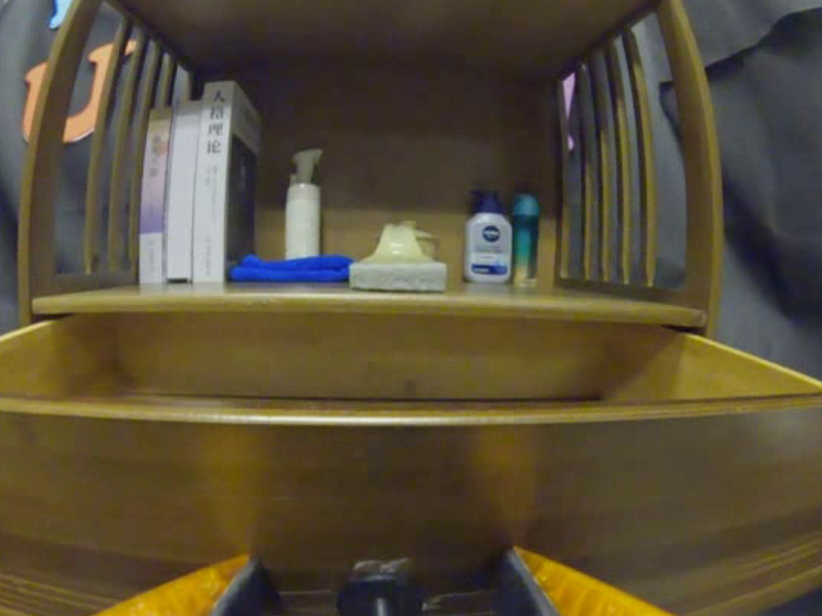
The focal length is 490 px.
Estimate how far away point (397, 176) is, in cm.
62.1
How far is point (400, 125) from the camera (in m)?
0.603
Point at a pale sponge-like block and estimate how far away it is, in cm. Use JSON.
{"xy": [371, 275], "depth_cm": 34.8}
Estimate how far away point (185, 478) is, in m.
0.129
